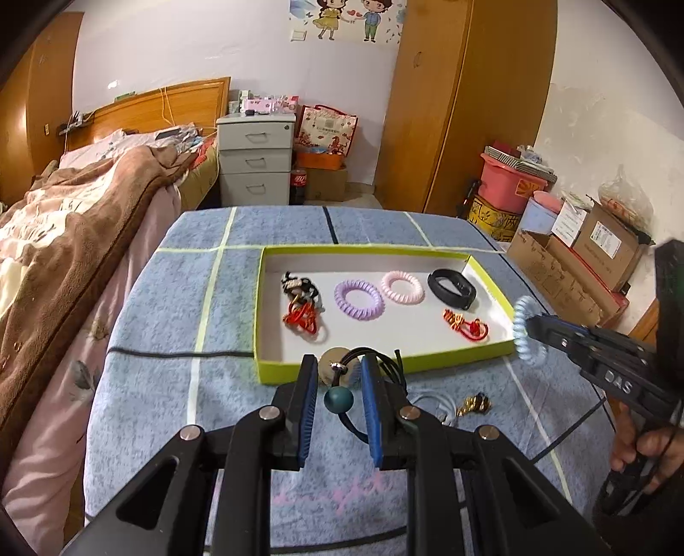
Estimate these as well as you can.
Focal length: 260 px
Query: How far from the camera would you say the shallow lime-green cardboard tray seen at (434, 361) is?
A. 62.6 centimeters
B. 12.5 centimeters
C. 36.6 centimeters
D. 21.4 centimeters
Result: D
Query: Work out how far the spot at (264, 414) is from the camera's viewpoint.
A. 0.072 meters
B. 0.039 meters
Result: A
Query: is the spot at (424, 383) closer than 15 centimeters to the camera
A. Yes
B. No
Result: B
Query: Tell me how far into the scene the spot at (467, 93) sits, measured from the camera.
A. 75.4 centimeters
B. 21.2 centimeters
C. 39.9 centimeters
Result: A
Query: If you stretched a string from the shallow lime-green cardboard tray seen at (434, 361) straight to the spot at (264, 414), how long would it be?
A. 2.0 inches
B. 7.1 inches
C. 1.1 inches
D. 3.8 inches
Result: B
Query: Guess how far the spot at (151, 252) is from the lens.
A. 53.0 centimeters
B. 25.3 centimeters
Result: A
